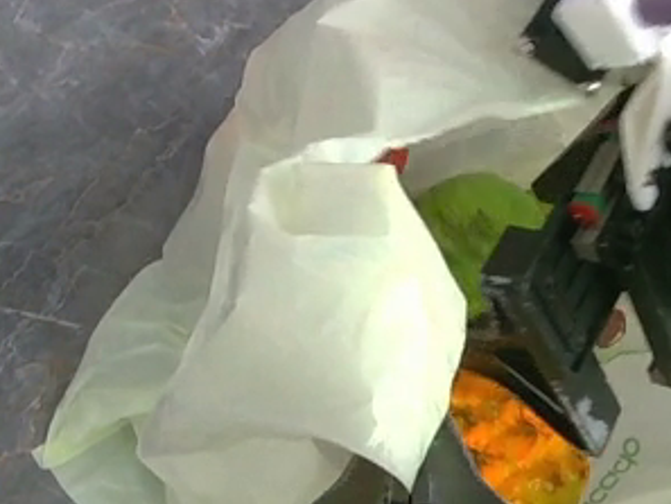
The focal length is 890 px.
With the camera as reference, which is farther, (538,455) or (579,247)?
(538,455)

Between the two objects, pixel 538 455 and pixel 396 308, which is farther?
pixel 538 455

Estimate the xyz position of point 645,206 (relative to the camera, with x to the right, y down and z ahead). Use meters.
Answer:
(0.085, -0.012, 0.238)

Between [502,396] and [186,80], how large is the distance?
228 mm

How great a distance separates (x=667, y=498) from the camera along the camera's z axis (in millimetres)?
337

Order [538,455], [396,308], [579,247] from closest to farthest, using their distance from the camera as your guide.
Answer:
[396,308]
[579,247]
[538,455]

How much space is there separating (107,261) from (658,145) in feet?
0.864

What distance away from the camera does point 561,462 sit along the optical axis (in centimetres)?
36.6

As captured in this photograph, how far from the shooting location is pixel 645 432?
0.355 m

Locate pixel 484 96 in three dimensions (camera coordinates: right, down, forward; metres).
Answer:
(0.035, -0.037, 0.210)

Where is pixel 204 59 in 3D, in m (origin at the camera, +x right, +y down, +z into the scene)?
(-0.066, -0.098, 0.472)

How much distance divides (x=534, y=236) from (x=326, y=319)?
0.368 ft

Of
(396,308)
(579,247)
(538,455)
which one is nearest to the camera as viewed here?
(396,308)

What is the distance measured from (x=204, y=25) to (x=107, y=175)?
10.4cm

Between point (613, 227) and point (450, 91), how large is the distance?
6.7cm

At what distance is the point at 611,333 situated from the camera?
0.299 m

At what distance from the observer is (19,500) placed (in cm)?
36.5

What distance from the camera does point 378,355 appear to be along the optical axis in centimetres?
13.8

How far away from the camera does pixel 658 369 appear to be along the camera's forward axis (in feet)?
0.917

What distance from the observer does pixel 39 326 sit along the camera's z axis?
391 millimetres

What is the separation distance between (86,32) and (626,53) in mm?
313

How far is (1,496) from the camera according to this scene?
0.362 m
